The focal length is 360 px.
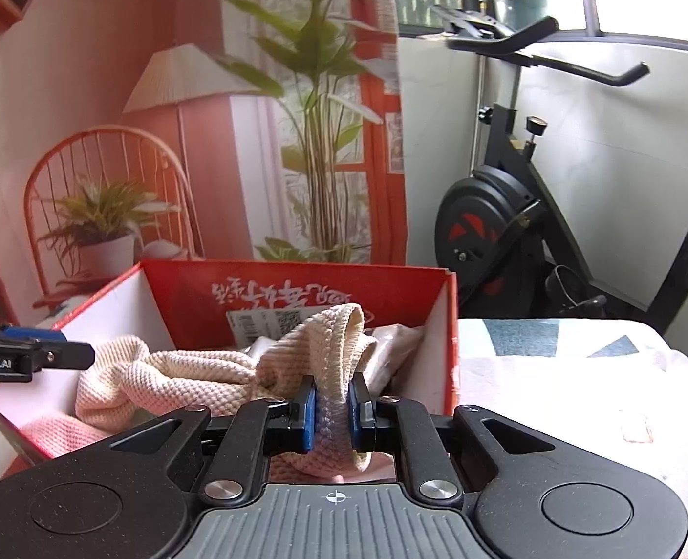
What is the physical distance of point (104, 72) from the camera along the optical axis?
540 mm

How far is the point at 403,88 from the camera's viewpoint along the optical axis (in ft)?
3.614

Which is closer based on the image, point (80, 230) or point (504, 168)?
point (80, 230)

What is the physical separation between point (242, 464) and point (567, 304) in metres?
0.626

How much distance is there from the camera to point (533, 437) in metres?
0.071

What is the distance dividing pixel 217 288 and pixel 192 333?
0.239 ft

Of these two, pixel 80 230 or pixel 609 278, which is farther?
pixel 609 278

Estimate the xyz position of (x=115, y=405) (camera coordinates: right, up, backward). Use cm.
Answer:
(-17.2, -9.4, -22.4)

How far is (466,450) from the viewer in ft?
0.253

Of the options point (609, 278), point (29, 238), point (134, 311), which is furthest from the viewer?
point (609, 278)

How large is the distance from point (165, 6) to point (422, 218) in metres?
1.061

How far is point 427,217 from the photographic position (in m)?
1.299

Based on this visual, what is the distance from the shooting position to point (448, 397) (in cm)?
15.5

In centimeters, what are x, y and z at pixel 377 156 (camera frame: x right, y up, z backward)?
(8.1, 29.1, -82.5)

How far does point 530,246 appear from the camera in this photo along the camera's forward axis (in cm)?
83.8

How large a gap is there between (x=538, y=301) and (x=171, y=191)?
36.77 inches

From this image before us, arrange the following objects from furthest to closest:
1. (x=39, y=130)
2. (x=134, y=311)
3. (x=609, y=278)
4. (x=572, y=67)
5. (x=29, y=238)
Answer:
(x=609, y=278), (x=572, y=67), (x=29, y=238), (x=39, y=130), (x=134, y=311)

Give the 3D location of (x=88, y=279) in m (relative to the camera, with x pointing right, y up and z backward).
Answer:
(-0.594, 0.008, -0.702)

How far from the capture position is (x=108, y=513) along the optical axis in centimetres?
4.1

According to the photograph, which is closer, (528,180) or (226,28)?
(226,28)

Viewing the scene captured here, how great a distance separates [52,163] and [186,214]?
13.71 inches

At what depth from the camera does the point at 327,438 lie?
0.122m

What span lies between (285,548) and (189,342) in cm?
36.7
